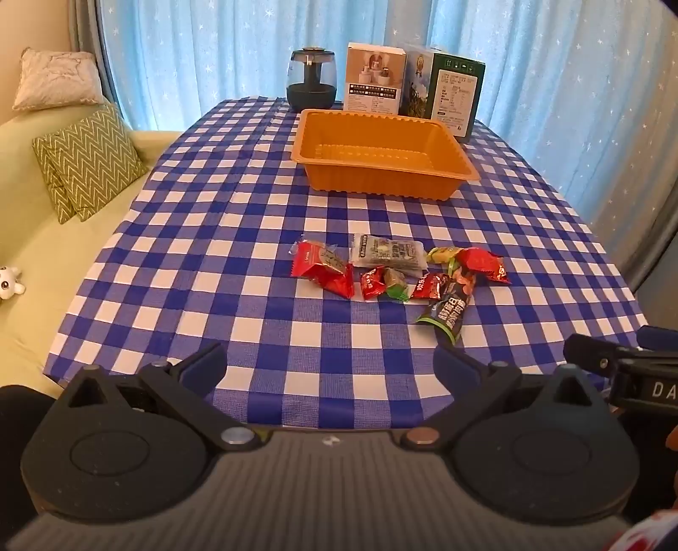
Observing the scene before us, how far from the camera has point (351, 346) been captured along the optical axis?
285 mm

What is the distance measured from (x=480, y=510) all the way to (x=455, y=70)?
28.29 inches

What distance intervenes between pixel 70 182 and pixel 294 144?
3.317 ft

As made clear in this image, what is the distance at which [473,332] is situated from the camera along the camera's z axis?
30.0 centimetres

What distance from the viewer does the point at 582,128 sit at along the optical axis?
2.380 feet

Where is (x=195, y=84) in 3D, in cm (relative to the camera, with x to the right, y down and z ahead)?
(-53.8, -73.2, 102.6)

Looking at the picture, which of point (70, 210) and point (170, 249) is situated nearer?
point (170, 249)

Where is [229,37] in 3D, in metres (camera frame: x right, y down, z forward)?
(-0.360, -0.828, 0.868)

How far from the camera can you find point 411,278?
350 mm

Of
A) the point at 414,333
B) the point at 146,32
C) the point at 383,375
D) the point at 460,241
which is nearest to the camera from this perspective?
the point at 383,375

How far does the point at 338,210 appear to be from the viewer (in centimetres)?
43.4

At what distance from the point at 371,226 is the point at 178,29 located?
1.19m

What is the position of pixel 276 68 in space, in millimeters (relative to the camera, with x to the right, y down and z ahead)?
(-189, -696, 936)

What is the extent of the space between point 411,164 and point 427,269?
28.0 centimetres

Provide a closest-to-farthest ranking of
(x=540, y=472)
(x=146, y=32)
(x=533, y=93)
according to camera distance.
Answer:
(x=540, y=472)
(x=533, y=93)
(x=146, y=32)

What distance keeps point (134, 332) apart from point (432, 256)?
1.128 ft

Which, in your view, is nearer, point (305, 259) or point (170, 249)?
point (305, 259)

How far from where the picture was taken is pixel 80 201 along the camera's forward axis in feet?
2.93

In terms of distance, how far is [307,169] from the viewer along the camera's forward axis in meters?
0.43

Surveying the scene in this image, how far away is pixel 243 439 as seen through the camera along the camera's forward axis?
0.06m

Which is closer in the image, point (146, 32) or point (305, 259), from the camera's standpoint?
point (305, 259)

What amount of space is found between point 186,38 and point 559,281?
1.37 meters

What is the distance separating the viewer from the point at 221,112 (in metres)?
0.72
